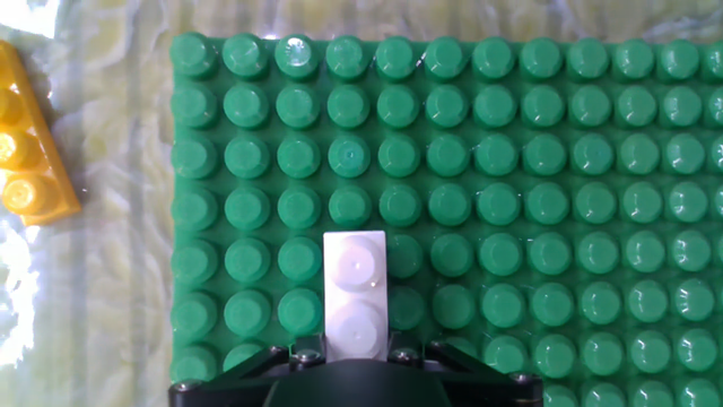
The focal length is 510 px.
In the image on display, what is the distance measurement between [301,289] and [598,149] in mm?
209

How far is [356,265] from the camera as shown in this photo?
0.200m

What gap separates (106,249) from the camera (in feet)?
1.174

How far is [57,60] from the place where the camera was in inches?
14.31

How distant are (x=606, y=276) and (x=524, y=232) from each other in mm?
60

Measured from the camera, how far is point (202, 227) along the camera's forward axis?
1.013 ft

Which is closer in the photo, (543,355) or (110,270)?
(543,355)

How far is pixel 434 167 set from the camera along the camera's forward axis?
1.051ft

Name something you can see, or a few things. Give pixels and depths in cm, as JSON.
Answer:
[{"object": "green studded baseplate", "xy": [508, 170], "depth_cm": 32.3}, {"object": "yellow-orange bar", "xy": [28, 146], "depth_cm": 32.9}, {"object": "white brick", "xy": [356, 288], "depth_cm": 19.7}]

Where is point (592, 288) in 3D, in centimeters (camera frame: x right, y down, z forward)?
(14.3, 5.7, 32.3)

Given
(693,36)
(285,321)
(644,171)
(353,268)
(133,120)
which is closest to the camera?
(353,268)

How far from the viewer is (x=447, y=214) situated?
0.318 metres

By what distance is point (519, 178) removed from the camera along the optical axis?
331 millimetres

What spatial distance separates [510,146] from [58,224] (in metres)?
0.311

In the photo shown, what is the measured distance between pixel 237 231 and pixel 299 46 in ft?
0.395

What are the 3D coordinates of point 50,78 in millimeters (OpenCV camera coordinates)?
(-222, -85, 362)

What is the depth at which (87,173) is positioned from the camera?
0.360 metres

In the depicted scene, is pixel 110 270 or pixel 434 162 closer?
pixel 434 162
